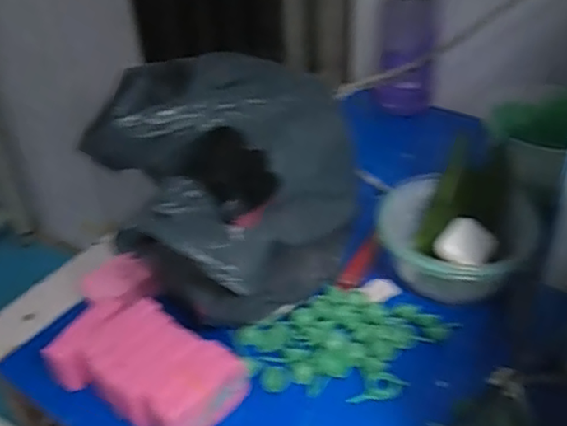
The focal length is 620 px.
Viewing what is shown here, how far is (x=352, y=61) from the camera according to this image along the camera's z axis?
887 millimetres

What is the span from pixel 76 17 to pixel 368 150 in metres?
0.928

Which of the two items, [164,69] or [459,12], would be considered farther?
[459,12]

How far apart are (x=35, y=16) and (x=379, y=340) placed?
4.080 feet

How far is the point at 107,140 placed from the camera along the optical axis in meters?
0.527

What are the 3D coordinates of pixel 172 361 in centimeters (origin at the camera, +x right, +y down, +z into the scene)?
(-8.5, 11.3, 46.9)

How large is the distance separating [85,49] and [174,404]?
1.255 meters

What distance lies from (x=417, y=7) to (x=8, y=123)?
121.9 cm

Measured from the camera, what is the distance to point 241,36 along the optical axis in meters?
1.988

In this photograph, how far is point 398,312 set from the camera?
54.1 centimetres

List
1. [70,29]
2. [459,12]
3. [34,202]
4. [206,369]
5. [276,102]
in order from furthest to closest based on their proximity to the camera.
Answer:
[34,202] > [70,29] > [459,12] > [276,102] > [206,369]

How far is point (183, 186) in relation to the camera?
548 mm

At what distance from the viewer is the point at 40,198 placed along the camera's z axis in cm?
170.6

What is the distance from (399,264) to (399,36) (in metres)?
0.350

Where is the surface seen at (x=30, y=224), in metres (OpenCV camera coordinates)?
(-0.719, 0.033, 1.739)

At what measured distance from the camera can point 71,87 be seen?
1540mm

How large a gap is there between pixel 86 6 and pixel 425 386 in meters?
1.274

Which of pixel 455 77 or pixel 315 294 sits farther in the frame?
pixel 455 77

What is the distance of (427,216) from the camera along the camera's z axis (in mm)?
587

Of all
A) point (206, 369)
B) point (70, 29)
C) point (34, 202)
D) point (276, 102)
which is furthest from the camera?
point (34, 202)

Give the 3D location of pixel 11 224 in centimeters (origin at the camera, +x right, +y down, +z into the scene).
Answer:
(-76.5, 3.2, 172.7)

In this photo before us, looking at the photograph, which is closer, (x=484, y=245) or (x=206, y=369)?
(x=206, y=369)

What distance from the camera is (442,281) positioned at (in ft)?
1.805
